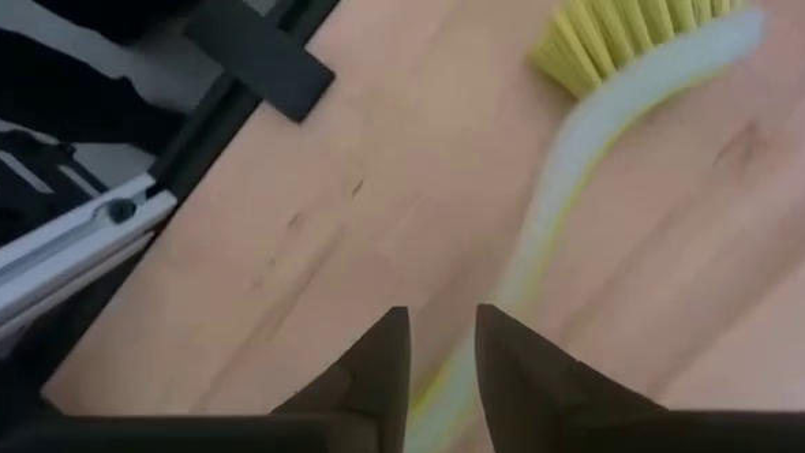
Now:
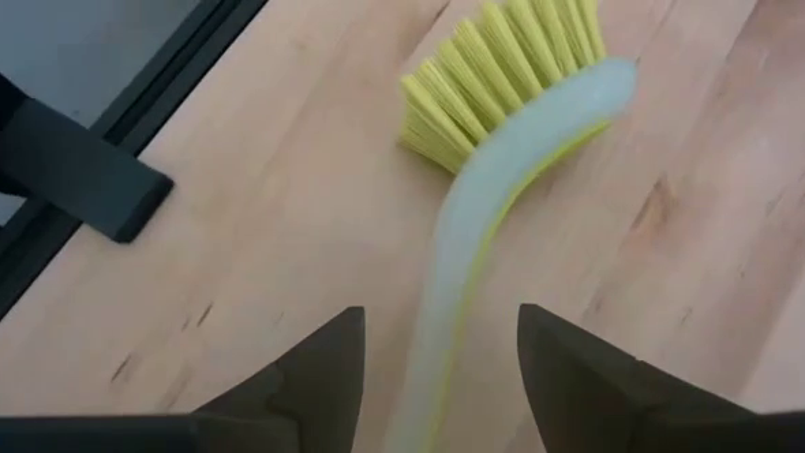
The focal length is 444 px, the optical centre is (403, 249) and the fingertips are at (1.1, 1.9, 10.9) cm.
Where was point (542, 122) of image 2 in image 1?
[667, 64]
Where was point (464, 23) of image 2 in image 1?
out of view
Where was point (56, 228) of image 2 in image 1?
[244, 101]
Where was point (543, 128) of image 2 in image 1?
[666, 70]
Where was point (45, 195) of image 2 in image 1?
[233, 71]
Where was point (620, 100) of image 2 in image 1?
[742, 48]
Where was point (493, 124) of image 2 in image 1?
[621, 61]
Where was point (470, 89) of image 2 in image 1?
[608, 25]
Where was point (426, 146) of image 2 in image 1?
[555, 69]
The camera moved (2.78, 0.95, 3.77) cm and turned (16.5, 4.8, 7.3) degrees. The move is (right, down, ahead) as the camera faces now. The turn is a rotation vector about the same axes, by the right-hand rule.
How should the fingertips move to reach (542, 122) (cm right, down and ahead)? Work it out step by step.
In image 1: (667, 64)
Lens distortion: small
Without the rotation = (667, 64) rotated by (-16.5, -4.8, -7.3) degrees = (586, 180)
Parallax in y = 180 − 122 = 58 px
Pixels from centre = 180 − 249 = -69 px
Depth = (focal length × move down − pixels from centre × move ahead) ÷ parallax = (444 × 0.95 − (-69) × 3.77) ÷ 58 = (421.8 − (-260.13)) ÷ 58 = 681.93 ÷ 58 = 11.8 cm
Right of the camera = (x − centre x) × depth ÷ focal length = (542 − 403) × 11.8 ÷ 444 = 3.7 cm
Down from the camera = (y − centre y) × depth ÷ focal length = (122 − 249) × 11.8 ÷ 444 = -3.4 cm
From the fingertips = (right, down, depth) − fingertips = (3.7, -3.4, 11.8) − (1.1, 1.9, 10.9) = (2.6, -5.3, 0.9) cm
Would closing now pinch that exact spot? no
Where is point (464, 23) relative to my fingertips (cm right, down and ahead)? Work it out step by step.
In image 1: out of view, so can't triangulate
Depth ≈ 12.4 cm
Right of the camera = (x − centre x) × depth ÷ focal length = (464 − 403) × 12.4 ÷ 444 = 1.7 cm
Down from the camera = (y − centre y) × depth ÷ focal length = (23 − 249) × 12.4 ÷ 444 = -6.3 cm
From the fingertips = (right, down, depth) − fingertips = (1.7, -6.3, 12.4) − (1.1, 1.9, 10.9) = (0.6, -8.2, 1.5) cm
Would closing now pinch that exact spot? no
